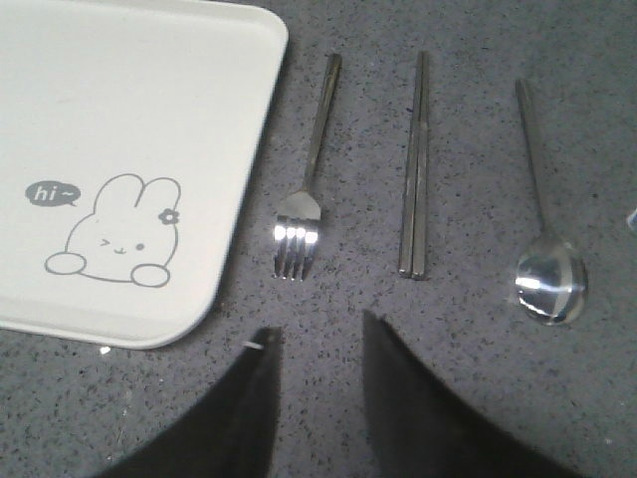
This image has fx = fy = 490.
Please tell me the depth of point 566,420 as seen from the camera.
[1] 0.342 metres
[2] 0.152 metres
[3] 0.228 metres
[3] 0.228 metres
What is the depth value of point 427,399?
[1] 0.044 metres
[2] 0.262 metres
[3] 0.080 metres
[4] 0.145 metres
[3] 0.080 metres
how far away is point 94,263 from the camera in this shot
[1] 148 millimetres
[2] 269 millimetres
[2] 269 millimetres
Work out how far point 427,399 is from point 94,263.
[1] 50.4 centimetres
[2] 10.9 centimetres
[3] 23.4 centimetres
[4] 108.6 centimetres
[3] 23.4 centimetres
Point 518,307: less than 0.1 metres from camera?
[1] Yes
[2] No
[2] No
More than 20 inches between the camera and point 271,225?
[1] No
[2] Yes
[1] No
